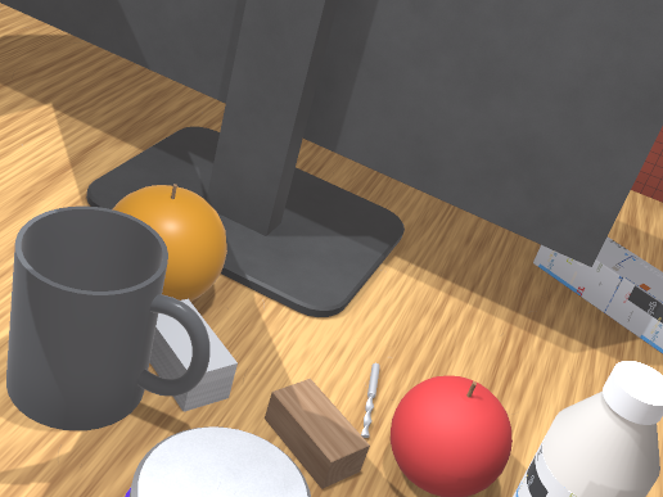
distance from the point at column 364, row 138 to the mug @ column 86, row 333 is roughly 267 millimeters
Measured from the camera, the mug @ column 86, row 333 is 471 millimeters away.
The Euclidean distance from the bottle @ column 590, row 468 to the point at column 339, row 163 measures 460 millimeters.
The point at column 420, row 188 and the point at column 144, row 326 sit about 245 millimeters from each other.
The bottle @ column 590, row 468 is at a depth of 434 millimeters.
